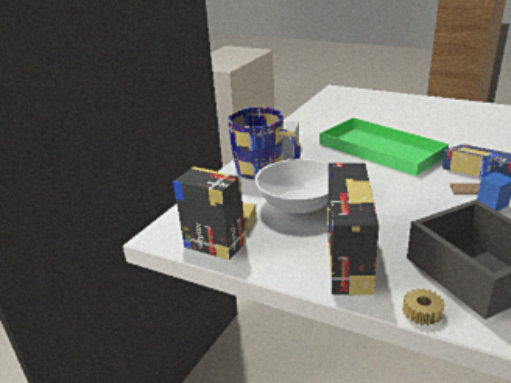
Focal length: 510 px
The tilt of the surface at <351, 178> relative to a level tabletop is 0 deg.
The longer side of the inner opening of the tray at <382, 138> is 0.199 metres.
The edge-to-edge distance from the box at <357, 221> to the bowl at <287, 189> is 0.007 metres.
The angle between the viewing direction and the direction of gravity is 61 deg.
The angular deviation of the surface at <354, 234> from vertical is 1 deg.
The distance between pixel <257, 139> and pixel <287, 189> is 0.089 metres.
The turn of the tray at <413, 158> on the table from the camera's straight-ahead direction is 42 deg.
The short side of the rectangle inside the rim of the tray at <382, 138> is 0.097 metres.
